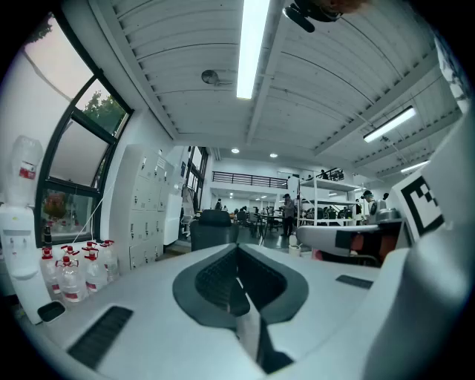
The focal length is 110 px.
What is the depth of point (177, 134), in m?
2.467
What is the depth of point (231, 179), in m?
5.115
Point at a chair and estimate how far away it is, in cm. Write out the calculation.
Pixel: (214, 229)
Endpoints: (190, 232), (233, 223)
Span in the image = sqrt((233 - 190)^2 + (232 - 223)^2) = 44 px
Real span ≈ 46.0 cm
Distance from the camera = focal length * real span / span in the image = 110 * 46.0 / 44 = 115.0 cm
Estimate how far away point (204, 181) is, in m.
5.047
